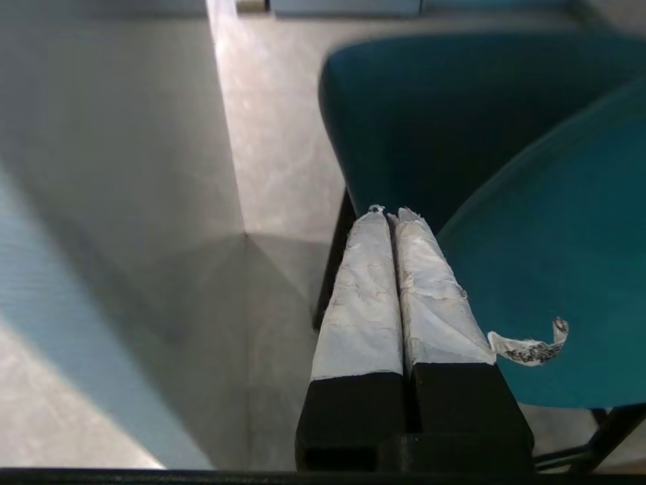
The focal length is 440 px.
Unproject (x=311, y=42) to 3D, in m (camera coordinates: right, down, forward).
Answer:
(-0.040, -0.751, 1.650)

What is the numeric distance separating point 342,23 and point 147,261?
5.616ft

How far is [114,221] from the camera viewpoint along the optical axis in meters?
0.249

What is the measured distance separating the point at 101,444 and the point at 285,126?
942 millimetres

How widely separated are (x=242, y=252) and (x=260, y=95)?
681 millimetres

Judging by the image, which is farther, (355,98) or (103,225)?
(355,98)

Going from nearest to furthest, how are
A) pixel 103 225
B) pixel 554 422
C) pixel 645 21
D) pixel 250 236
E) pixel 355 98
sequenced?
pixel 103 225 → pixel 355 98 → pixel 554 422 → pixel 250 236 → pixel 645 21

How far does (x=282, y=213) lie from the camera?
1.100m

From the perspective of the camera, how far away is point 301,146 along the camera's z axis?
4.175 ft

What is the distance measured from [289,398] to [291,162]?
26.15 inches

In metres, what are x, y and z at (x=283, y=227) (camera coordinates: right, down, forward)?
(-0.092, -0.036, 1.071)

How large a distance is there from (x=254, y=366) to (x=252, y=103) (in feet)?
2.885

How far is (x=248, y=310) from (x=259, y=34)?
120.4 cm

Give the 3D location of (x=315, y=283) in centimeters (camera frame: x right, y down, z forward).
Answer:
(-1.4, 9.0, 96.9)

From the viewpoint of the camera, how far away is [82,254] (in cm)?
20.6

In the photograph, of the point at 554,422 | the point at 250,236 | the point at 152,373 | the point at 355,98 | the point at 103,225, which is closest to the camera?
the point at 103,225

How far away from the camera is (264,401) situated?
79.9 cm

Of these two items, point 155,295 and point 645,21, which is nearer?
point 155,295

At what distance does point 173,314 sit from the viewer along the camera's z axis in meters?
0.362

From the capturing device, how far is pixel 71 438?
2.453ft

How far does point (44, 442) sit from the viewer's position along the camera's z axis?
742 millimetres

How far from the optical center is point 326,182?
1184mm

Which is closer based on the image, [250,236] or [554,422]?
[554,422]
